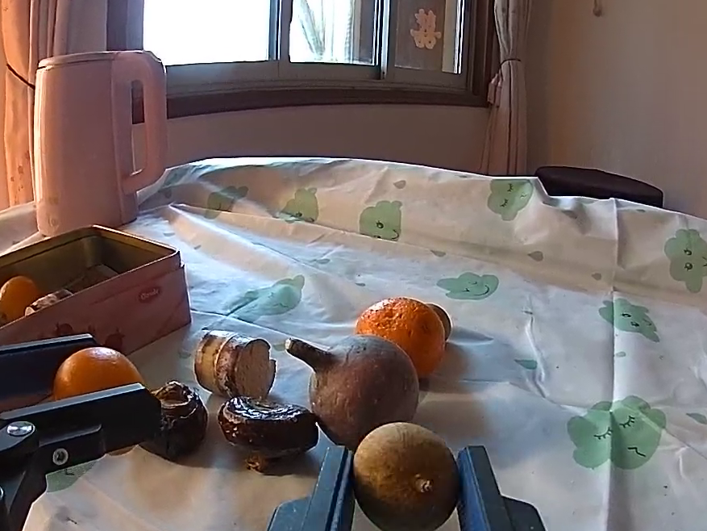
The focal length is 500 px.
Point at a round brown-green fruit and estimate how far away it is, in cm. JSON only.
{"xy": [405, 469], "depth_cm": 10.6}
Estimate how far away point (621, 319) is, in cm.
33.3
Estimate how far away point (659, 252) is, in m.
0.384
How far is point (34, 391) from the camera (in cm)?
13.9
